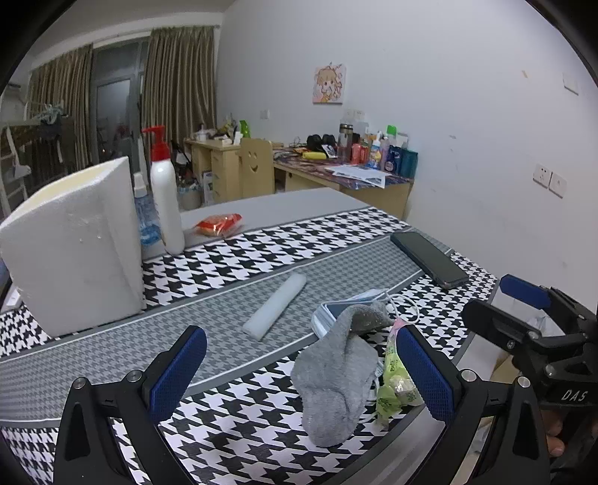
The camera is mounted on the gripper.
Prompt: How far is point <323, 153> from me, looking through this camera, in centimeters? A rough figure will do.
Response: Looks like 113 cm.

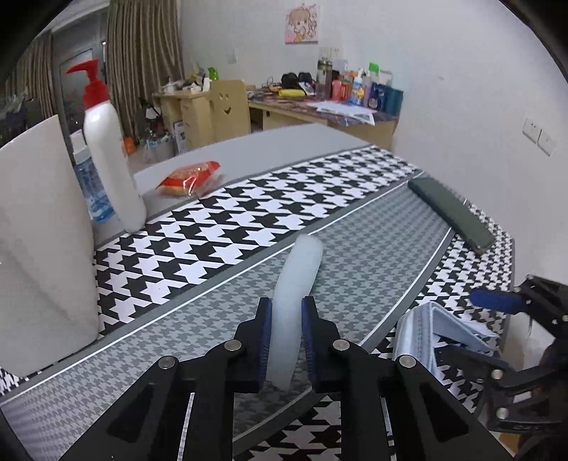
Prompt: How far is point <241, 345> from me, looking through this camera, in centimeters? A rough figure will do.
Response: Looks like 8 cm.

